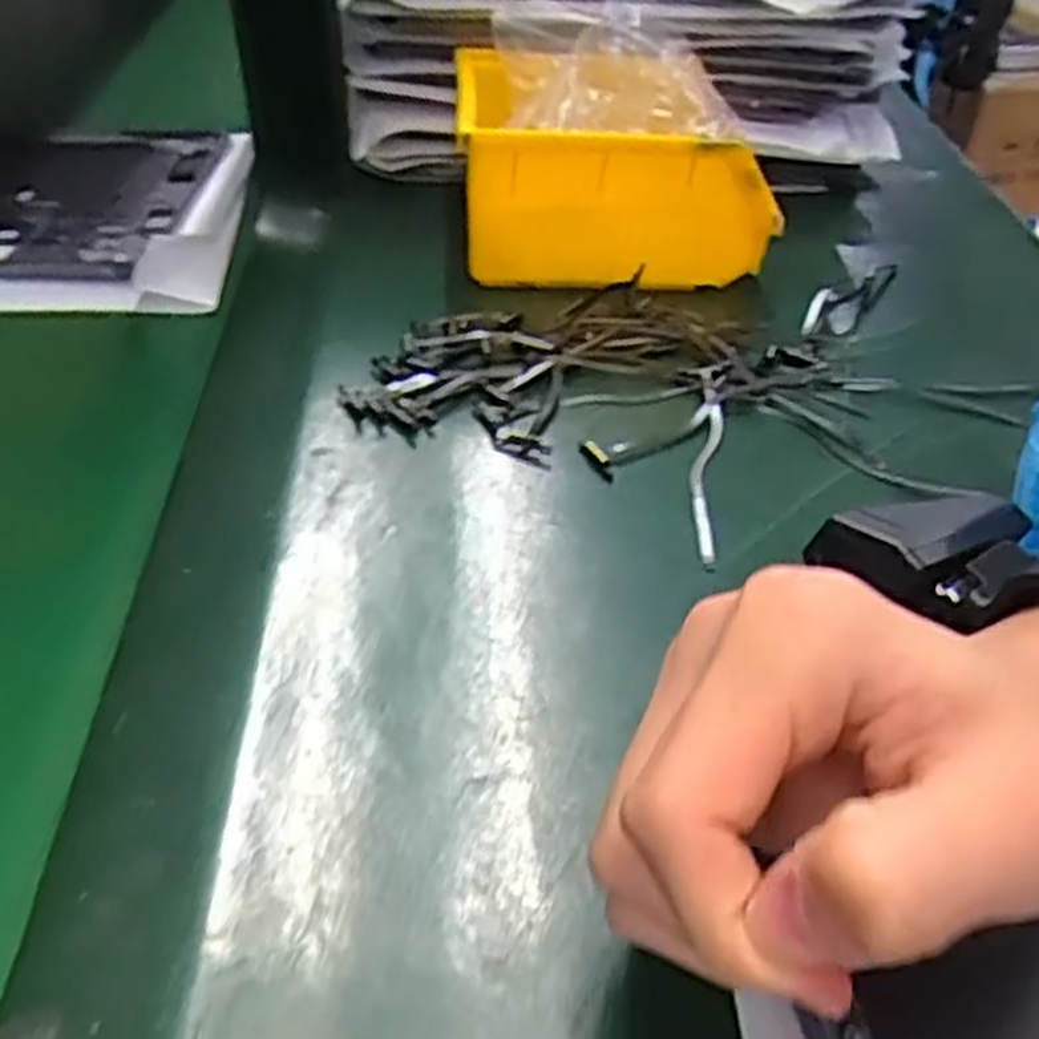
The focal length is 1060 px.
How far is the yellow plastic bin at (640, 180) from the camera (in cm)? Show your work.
Edge pixels: (465, 211), (782, 211)
True size ≈ 14.6 cm
Apparent size = 782 − 465 = 317 px
Depth = focal length × true size ÷ apparent size = 1060 × 14.6 ÷ 317 = 48.8 cm
